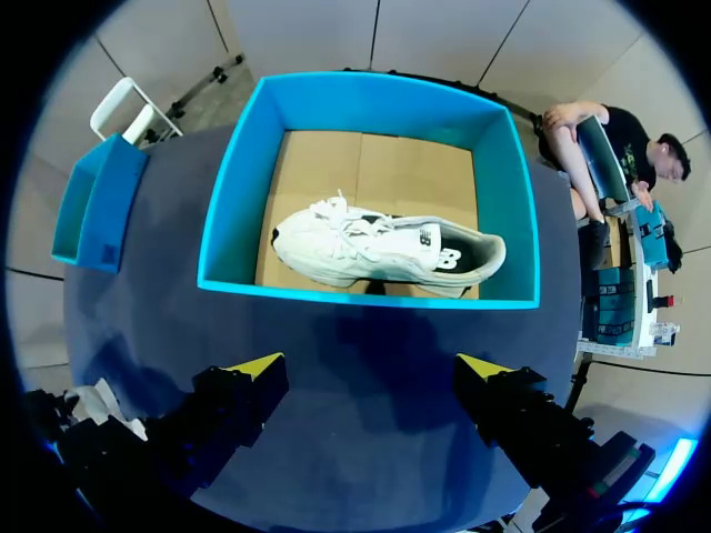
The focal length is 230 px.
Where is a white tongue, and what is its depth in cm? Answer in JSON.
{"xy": [418, 243], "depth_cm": 24.4}
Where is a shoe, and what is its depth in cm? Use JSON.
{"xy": [337, 243], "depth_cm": 26.0}
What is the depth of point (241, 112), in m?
1.171
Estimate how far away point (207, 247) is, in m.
0.195
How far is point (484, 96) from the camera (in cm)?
131.2
